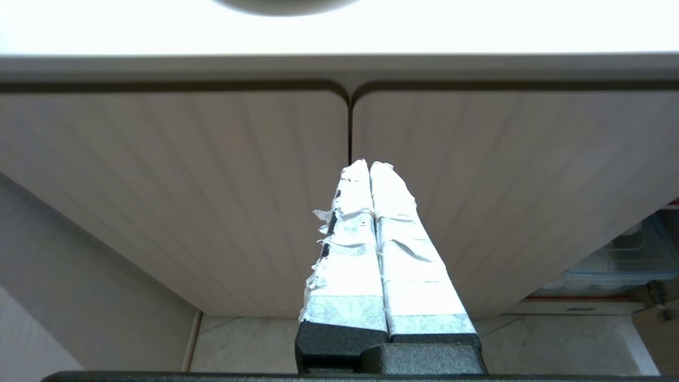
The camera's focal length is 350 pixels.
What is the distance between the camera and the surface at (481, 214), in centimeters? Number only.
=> 50.4
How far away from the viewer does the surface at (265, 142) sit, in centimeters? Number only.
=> 34.6
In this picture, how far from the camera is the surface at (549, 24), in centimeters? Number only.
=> 28.0
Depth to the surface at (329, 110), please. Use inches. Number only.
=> 12.0
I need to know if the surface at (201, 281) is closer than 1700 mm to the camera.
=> Yes
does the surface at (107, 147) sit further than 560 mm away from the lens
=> No
